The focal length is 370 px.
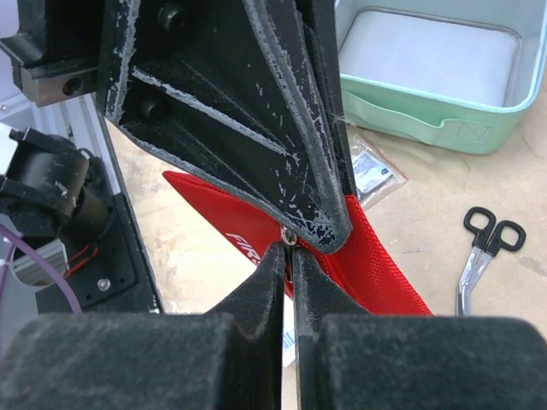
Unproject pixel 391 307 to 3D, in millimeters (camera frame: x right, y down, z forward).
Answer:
(49, 42, 150)

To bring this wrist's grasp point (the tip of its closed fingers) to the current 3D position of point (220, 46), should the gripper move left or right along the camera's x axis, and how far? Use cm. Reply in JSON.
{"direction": "left", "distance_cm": 2.1}

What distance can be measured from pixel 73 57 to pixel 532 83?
17.02 inches

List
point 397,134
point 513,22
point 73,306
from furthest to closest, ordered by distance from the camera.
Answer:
point 513,22 > point 397,134 > point 73,306

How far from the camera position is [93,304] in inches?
16.64

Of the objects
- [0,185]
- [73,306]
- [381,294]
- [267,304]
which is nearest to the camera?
[267,304]

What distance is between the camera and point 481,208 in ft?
1.309

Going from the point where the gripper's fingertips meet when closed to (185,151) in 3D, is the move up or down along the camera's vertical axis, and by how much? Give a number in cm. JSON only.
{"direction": "up", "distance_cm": 3.5}

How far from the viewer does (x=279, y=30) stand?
87 millimetres

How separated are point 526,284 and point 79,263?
1.608 feet

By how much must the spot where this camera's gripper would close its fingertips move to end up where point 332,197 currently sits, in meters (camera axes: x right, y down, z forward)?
(0.011, -0.020, -0.041)

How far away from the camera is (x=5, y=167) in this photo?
33.0cm

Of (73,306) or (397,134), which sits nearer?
(73,306)

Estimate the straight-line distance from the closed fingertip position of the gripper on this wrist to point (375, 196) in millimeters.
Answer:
303

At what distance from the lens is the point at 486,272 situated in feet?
1.225

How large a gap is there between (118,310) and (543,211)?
0.482 meters

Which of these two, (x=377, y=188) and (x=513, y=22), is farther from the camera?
(x=513, y=22)

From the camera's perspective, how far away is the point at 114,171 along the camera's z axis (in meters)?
0.509

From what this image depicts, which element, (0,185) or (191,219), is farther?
(191,219)

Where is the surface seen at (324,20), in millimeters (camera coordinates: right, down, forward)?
(15, -52, 105)

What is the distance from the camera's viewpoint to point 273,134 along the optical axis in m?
0.106

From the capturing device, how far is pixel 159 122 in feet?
0.397

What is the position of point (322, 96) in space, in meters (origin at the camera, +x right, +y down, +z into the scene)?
(0.014, -0.031, 0.108)

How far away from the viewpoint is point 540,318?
0.345 m

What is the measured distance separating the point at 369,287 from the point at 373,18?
52.8 cm

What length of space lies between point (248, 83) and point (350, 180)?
0.149ft

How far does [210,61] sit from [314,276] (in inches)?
2.61
